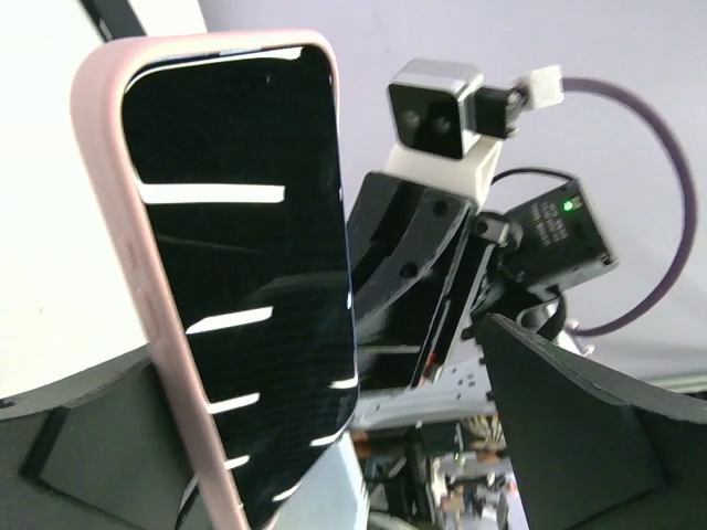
**Question:** How far left/right must the TCP travel to sit in line with the salmon-pink phone case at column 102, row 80? (in m)
**Answer:** left: 0.045

**Question:** How much left-right adjustment before the fingers are lined up with the bare phone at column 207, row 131? (in m)
**Answer:** left: 0.030

